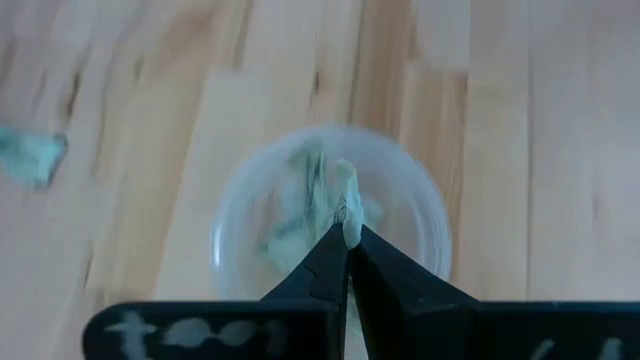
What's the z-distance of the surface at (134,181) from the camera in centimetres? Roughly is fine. The camera is separated from the surface at (134,181) by 20 centimetres.
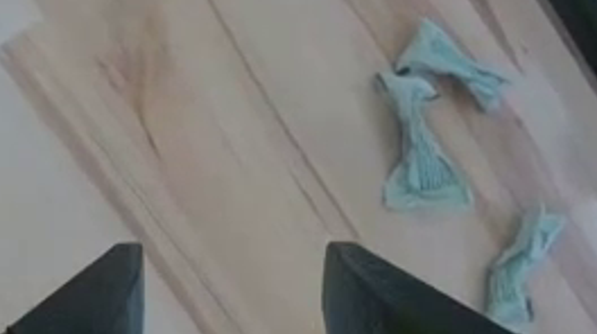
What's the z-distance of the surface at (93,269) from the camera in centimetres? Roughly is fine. The camera is separated from the surface at (93,269) by 9 centimetres.
